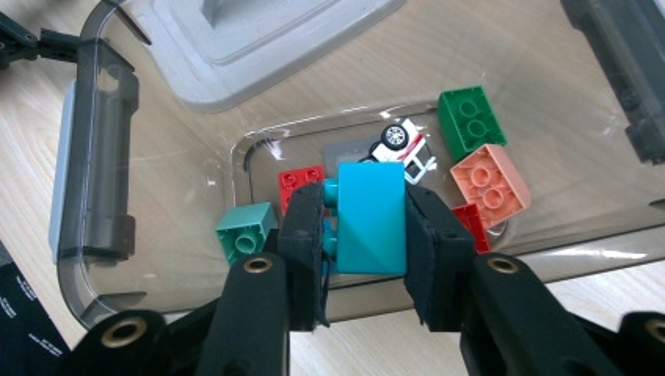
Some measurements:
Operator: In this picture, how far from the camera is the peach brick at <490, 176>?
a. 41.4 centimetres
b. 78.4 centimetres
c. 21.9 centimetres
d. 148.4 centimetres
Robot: c. 21.9 centimetres
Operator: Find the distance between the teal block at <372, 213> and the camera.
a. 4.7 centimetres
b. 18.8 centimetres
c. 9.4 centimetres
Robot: c. 9.4 centimetres
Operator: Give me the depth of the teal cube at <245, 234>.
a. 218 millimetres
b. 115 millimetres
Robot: a. 218 millimetres
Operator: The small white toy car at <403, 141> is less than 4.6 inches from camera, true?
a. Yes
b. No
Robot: b. No
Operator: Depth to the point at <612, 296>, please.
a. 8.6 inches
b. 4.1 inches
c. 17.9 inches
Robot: a. 8.6 inches
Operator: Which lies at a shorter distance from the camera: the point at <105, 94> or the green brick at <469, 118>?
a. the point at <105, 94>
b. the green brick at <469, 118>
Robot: a. the point at <105, 94>
